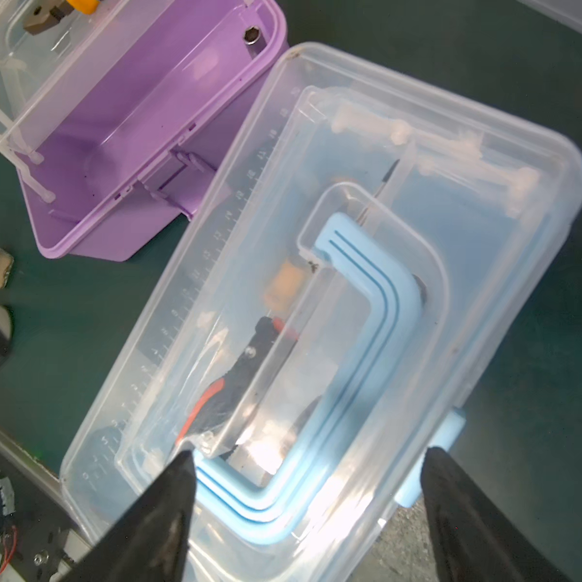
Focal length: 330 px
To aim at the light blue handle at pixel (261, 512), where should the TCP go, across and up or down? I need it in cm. left 1.7 centimetres / down 5.8 centimetres
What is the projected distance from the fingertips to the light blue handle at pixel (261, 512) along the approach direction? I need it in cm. 2.4 centimetres
